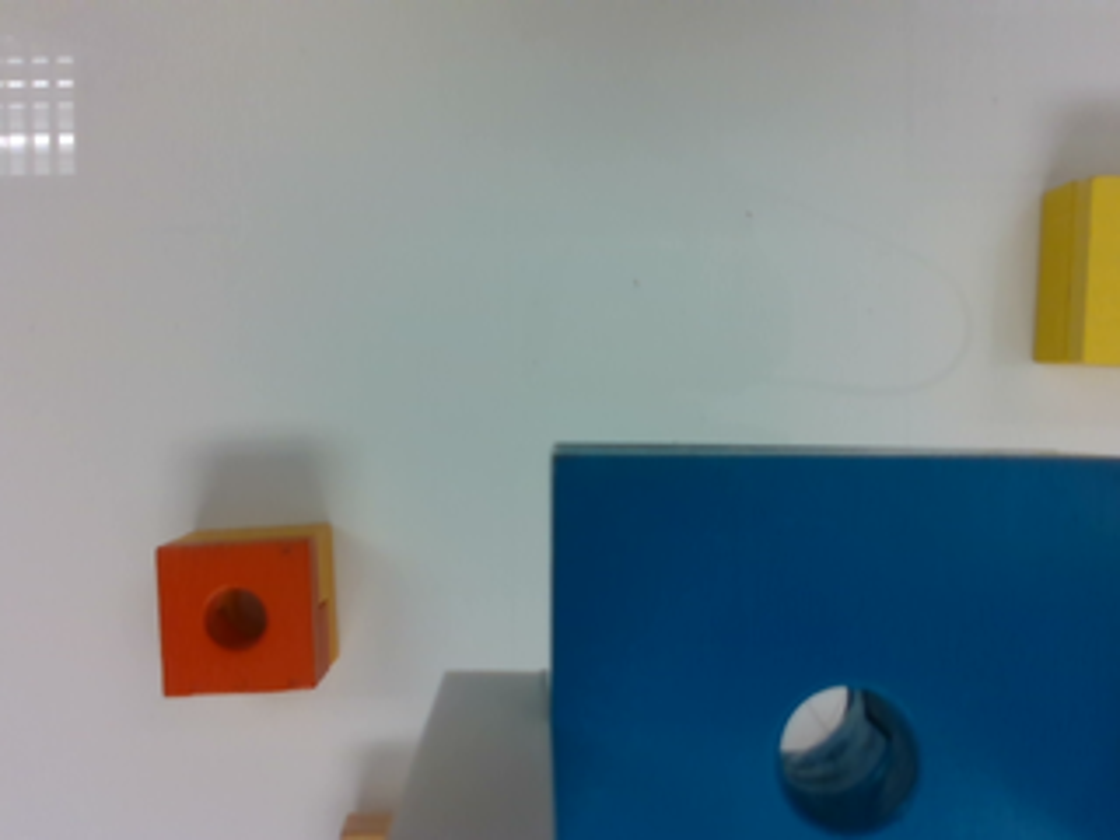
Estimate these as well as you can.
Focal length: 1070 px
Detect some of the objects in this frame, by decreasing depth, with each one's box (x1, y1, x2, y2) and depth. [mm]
yellow block: [175, 522, 340, 662]; 299 mm
orange block with hole: [158, 525, 340, 696]; 299 mm
yellow block: [1036, 178, 1120, 364]; 288 mm

